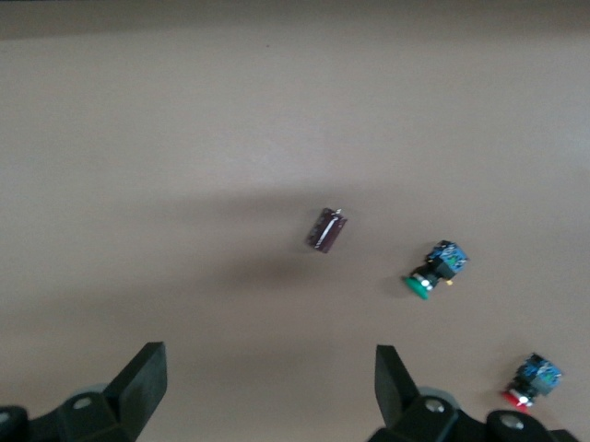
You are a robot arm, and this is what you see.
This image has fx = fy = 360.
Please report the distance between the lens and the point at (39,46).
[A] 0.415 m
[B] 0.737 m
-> A
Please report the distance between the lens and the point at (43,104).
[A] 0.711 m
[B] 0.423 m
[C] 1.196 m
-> B
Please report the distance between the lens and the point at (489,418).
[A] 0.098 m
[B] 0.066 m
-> A
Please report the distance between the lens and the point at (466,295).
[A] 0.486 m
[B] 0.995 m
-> A
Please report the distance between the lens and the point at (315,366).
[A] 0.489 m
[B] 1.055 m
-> A
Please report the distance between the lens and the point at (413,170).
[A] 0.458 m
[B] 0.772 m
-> A
